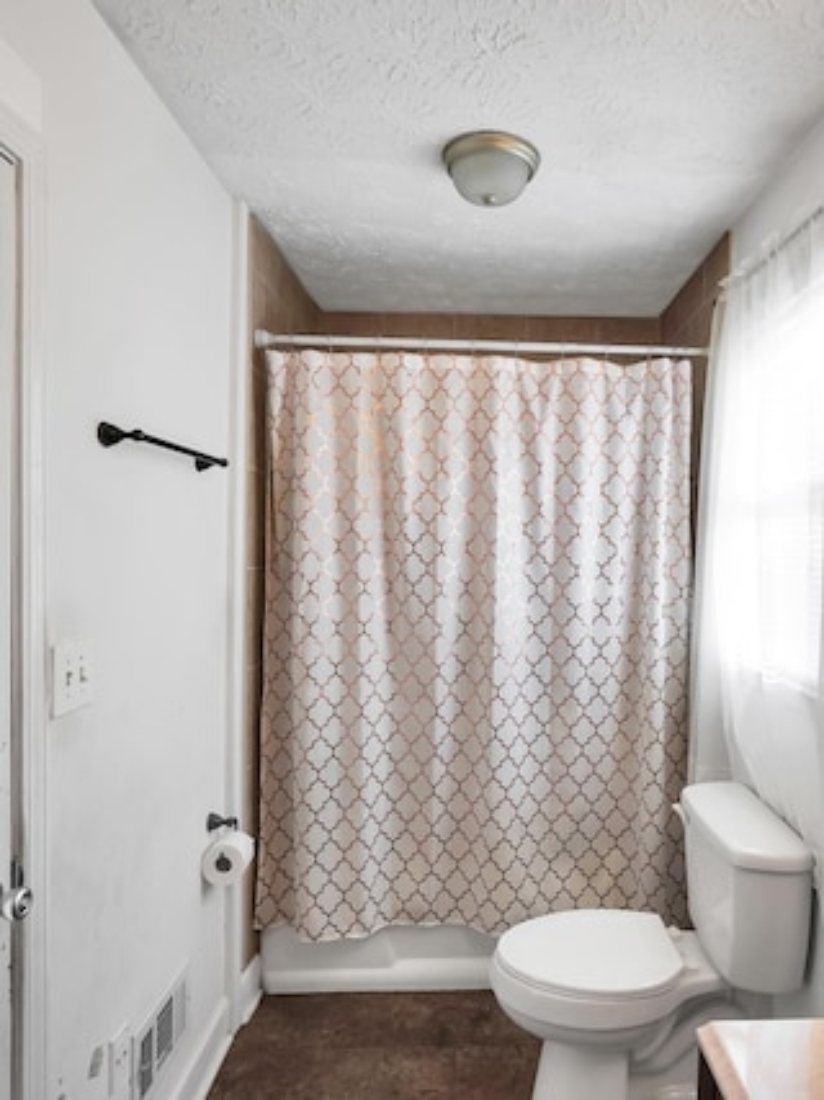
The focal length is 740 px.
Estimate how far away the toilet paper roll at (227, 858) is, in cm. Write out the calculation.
Edge pixels: (225, 830), (225, 886)
True span ~ 14.6 cm
Apparent span = 886 - 830 = 56 px
Distance from the camera = focal length * true span / apparent span = 740 * 14.6 / 56 = 192.9 cm
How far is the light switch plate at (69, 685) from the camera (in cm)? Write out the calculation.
Edge pixels: (67, 641), (67, 714)
True span ~ 12.6 cm
Apparent span = 714 - 641 = 73 px
Distance from the camera = focal length * true span / apparent span = 740 * 12.6 / 73 = 127.7 cm
